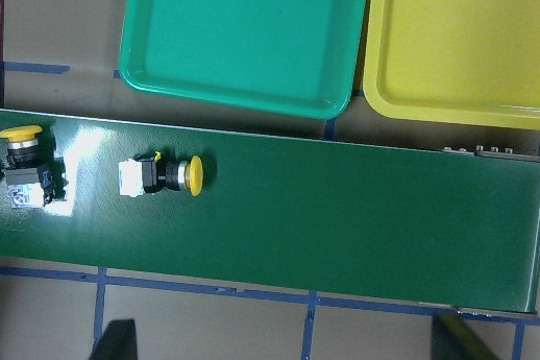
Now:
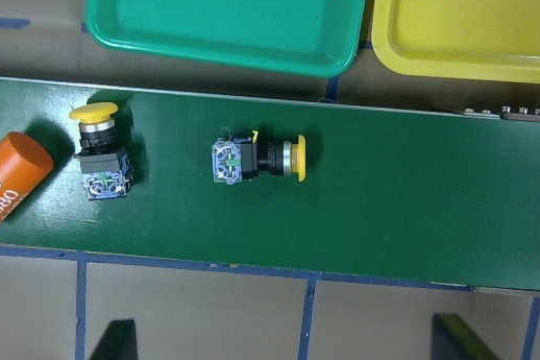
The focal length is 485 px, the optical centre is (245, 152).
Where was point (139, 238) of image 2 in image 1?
[157, 256]
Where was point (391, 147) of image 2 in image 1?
[380, 179]
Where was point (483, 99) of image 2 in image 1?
[463, 141]
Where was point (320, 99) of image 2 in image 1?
[320, 138]
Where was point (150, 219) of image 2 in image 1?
[168, 239]
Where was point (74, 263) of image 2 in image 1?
[94, 285]
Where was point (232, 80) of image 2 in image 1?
[243, 121]
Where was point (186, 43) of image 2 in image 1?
[203, 88]
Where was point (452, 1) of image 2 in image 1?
[433, 57]
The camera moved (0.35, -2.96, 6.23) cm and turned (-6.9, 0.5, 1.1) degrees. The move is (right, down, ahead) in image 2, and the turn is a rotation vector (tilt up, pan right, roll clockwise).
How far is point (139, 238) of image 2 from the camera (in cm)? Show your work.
Match in image 1: (157, 256)
Lens distortion: small
Corrected for the turn = (157, 256) rotated by (6.9, -0.5, -1.1) degrees = (156, 198)
Disparity in y = 198 − 238 = -40 px
Pixels from centre = 198 − 152 = 46 px
Depth = (focal length × move down − pixels from centre × move ahead) / disparity = (485 × (-2.96) − 46 × 6.23) / (-40) = (-1435.6 − 286.58) / (-40) = -1722.18 / (-40) = 43.1 cm
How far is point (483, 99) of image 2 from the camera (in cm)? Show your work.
Match in image 1: (463, 141)
Lens distortion: small
Corrected for the turn = (463, 141) rotated by (6.9, -0.5, -1.1) degrees = (459, 78)
Disparity in x = 459 − 483 = -24 px
Pixels from centre = 459 − 245 = 214 px
Depth = (focal length × move right − pixels from centre × move ahead) / disparity = (485 × 0.35 − 214 × 6.23) / (-24) = (169.75 − 1333.22) / (-24) = -1163.47 / (-24) = 48.5 cm
